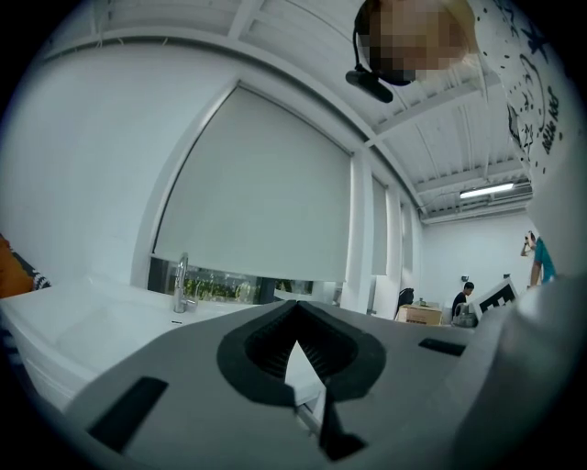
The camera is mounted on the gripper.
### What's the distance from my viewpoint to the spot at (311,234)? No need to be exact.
About 1112 mm from the camera.

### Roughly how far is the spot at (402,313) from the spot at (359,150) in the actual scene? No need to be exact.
approx 2162 mm

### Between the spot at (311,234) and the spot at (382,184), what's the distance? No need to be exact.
Just about 1846 mm.

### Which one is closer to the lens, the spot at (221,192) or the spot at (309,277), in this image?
The spot at (221,192) is in front.

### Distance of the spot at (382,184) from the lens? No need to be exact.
Roughly 2043 mm.

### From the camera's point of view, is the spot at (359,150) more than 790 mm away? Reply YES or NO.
YES

